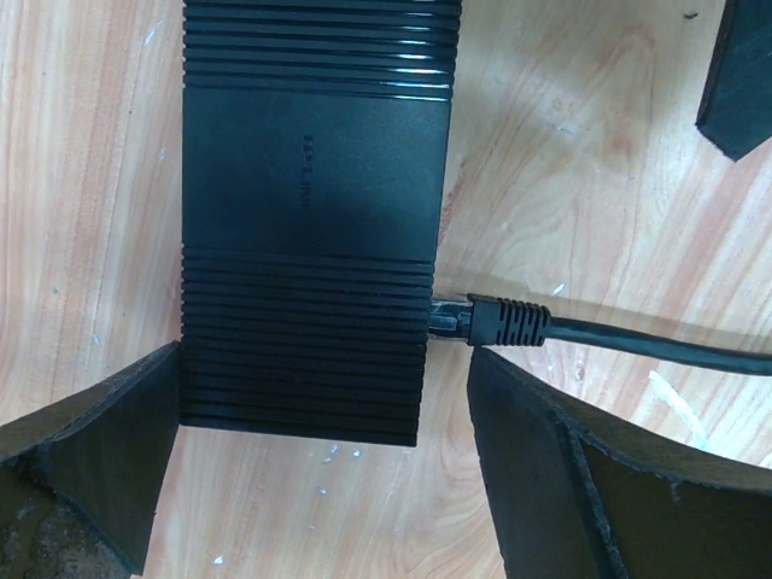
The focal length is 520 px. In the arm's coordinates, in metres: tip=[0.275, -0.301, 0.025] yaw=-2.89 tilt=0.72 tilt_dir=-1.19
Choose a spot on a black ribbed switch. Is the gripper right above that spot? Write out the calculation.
Black ribbed switch: pixel (310, 230)
Where the gripper would land: (325, 355)
Gap right in the image ≈ -0.002 m
Gap up in the image ≈ 0.036 m
Image right, in the arm's axes = (cos(yaw), sin(yaw)) = (cos(-2.89), sin(-2.89)) = (-0.969, -0.249)
Image up, in the arm's axes = (-sin(yaw), cos(yaw)) = (0.249, -0.969)
Move = gap right * image right + gap up * image up = -0.002 * (-0.969, -0.249) + 0.036 * (0.249, -0.969) = (0.011, -0.034) m
Goal = tip + move = (0.275, -0.301) + (0.011, -0.034) = (0.286, -0.335) m
Length of the move = sqrt(0.011^2 + (-0.034)^2) = 0.036 m
Lined up (within 0.02 m)? 0.036 >= 0.02, so no
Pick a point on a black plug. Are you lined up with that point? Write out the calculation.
Black plug: pixel (492, 322)
Where the gripper would land: (325, 355)
Gap right in the image ≈ 0.048 m
Gap up in the image ≈ 0.009 m
Image right, in the arm's axes = (cos(yaw), sin(yaw)) = (cos(-2.89), sin(-2.89)) = (-0.969, -0.249)
Image up, in the arm's axes = (-sin(yaw), cos(yaw)) = (0.249, -0.969)
Move = gap right * image right + gap up * image up = 0.048 * (-0.969, -0.249) + 0.009 * (0.249, -0.969) = (-0.044, -0.021) m
Goal = tip + move = (0.275, -0.301) + (-0.044, -0.021) = (0.231, -0.322) m
Length of the move = sqrt((-0.044)^2 + (-0.021)^2) = 0.049 m
Lined up (within 0.02 m)? 0.049 >= 0.02, so no
